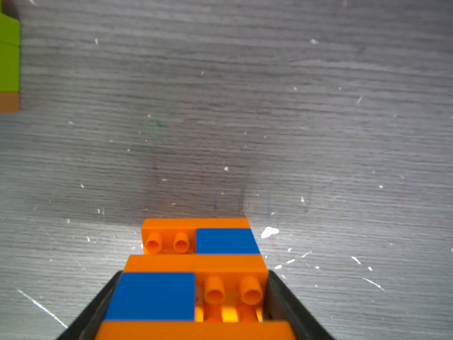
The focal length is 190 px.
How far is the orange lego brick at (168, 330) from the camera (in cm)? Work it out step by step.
Actual size ~ 6.3 cm
Opposite edges: (98, 330), (292, 330)
Size in pixels = 292 - 98 = 194 px
Depth = focal length * actual size / size in pixels = 190 * 6.3 / 194 = 6.2 cm
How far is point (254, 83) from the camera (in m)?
0.091
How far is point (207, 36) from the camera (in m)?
0.086
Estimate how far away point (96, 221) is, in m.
0.118
